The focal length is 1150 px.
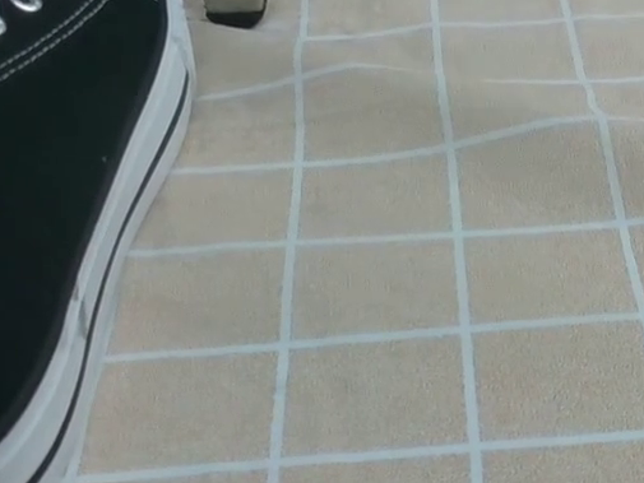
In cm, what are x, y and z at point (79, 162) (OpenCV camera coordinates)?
(-6.8, -2.2, 34.6)

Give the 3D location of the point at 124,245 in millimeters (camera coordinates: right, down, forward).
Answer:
(-59, 2, 366)

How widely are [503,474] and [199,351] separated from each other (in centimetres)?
9.8

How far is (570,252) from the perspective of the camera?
0.343 meters

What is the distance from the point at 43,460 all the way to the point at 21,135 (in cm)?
9.1

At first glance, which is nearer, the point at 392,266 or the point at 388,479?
the point at 388,479

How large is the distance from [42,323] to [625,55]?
9.11 inches

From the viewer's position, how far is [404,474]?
29.1 centimetres

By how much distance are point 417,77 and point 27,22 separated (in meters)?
0.134

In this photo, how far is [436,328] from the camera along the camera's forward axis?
0.328 m

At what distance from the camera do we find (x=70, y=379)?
31.0 cm

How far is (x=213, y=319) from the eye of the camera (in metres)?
0.345

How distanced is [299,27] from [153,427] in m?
0.198

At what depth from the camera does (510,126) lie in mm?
391

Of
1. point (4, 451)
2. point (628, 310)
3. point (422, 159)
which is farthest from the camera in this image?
point (422, 159)

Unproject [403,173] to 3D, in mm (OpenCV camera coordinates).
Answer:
(27, -22, 382)

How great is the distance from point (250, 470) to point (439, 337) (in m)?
0.065

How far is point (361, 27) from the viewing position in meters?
0.454

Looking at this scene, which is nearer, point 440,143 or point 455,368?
point 455,368

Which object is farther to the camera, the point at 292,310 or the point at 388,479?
the point at 292,310

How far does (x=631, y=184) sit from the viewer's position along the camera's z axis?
36.0 centimetres

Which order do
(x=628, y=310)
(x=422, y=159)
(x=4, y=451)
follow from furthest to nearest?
(x=422, y=159), (x=628, y=310), (x=4, y=451)

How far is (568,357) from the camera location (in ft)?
1.024
